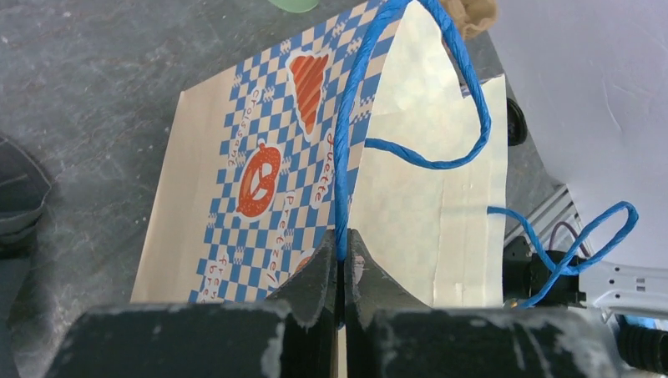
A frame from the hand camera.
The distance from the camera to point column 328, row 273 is 4 in.
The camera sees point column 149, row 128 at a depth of 16 in.
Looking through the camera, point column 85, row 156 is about 14 in away.
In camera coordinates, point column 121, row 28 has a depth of 16 in.
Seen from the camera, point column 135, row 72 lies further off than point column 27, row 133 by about 2 in.
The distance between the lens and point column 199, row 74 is 17 in.
